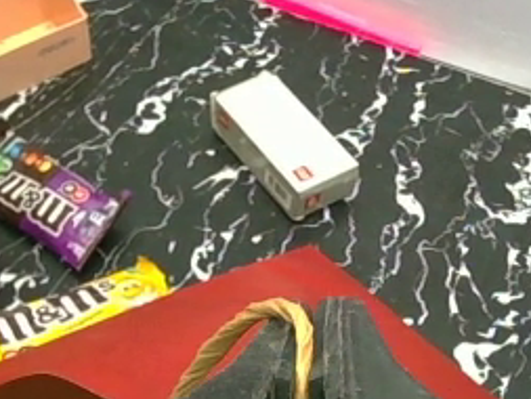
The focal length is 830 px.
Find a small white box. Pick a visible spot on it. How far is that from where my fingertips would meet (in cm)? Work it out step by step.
Where the fingertips would meet: pixel (315, 313), depth ~ 14.9 cm
Small white box: pixel (278, 137), depth ~ 60.3 cm
Forward = object depth - fingertip depth = 60.3 - 14.9 = 45.4 cm
Right of the fingertips ~ -5.2 cm
Down from the fingertips ~ -7.7 cm
Total distance = sqrt(forward**2 + right**2 + down**2) = sqrt(45.4**2 + (-5.2)**2 + (-7.7)**2) = 46.3 cm
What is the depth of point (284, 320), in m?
0.134
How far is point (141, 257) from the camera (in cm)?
55.2
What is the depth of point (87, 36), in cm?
66.1
